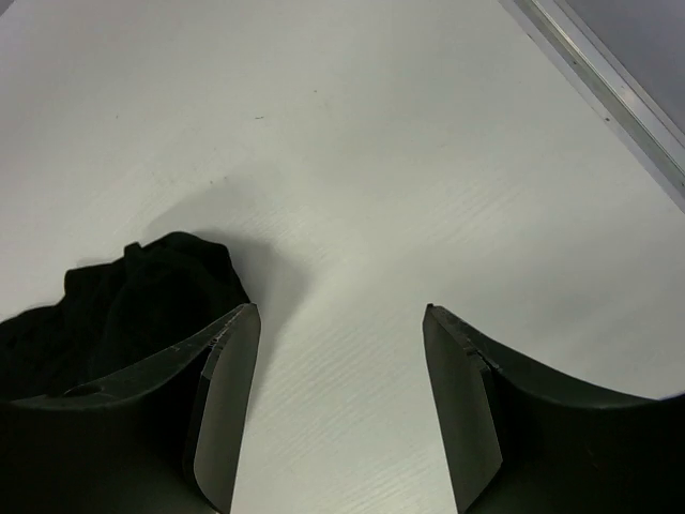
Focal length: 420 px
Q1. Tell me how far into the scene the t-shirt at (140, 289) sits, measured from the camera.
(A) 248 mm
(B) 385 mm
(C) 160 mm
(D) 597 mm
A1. (A)

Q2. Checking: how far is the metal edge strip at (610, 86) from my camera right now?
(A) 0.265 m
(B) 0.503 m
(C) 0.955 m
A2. (A)

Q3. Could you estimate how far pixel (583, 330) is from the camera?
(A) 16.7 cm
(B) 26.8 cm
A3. (B)

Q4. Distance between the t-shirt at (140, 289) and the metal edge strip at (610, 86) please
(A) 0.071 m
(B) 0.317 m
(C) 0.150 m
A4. (B)

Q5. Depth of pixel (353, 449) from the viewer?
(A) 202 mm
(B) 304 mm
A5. (B)

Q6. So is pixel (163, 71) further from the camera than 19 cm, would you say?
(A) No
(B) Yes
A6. (B)

